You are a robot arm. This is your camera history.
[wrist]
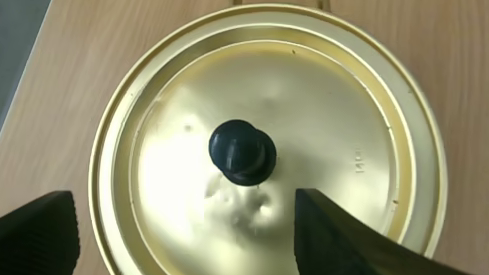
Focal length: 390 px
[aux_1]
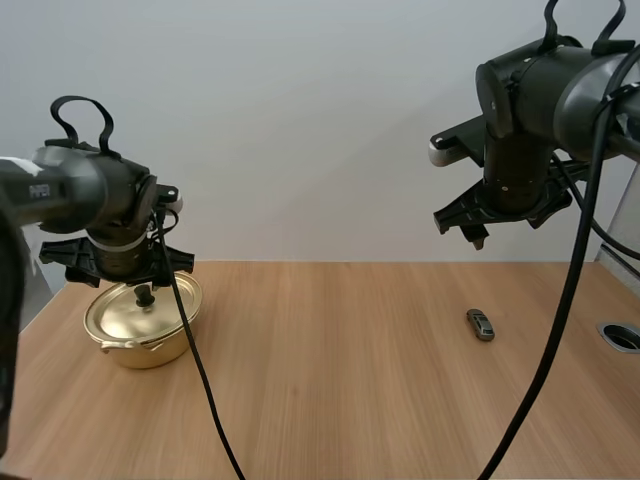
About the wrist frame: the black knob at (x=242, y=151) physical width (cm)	3.2
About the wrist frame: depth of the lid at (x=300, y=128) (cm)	18.6
